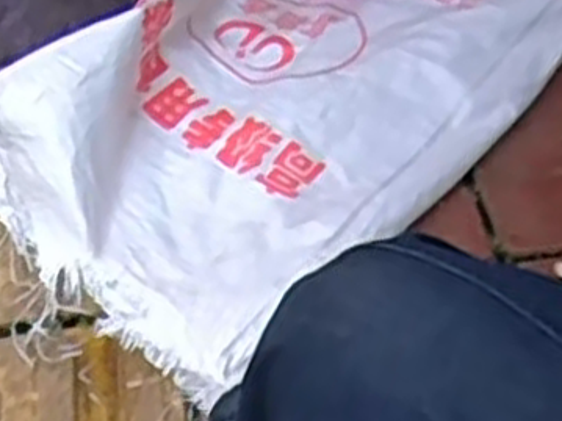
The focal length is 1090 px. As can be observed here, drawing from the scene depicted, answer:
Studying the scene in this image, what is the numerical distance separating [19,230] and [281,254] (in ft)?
0.84

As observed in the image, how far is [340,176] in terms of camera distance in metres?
1.08

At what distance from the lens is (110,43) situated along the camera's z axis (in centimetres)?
104.4

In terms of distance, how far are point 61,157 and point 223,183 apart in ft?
0.54

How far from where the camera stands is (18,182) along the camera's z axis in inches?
41.09

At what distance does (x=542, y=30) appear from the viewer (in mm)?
1197

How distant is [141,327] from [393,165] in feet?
1.00

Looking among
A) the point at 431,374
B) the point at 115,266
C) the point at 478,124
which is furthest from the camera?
the point at 478,124

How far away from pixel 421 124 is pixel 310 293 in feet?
2.32

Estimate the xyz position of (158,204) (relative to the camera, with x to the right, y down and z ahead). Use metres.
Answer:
(-0.119, -0.006, 1.064)

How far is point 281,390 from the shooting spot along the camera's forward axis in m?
0.44

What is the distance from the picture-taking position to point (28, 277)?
3.335ft

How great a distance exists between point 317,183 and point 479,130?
184 mm

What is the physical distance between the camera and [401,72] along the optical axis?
1.13 m

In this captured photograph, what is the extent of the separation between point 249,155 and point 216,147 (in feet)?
0.12

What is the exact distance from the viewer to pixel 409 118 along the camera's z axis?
112.0 cm

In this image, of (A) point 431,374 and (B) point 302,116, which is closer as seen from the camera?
(A) point 431,374

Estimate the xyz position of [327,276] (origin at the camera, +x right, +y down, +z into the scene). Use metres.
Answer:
(0.018, 0.026, 0.435)

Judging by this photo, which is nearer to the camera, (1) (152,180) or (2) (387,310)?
(2) (387,310)

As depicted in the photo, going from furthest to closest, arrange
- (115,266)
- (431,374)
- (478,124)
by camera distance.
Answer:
(478,124)
(115,266)
(431,374)

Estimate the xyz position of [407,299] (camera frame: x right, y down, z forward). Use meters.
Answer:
(0.046, 0.033, 0.408)

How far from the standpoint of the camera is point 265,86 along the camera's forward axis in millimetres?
1140

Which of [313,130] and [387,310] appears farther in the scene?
[313,130]
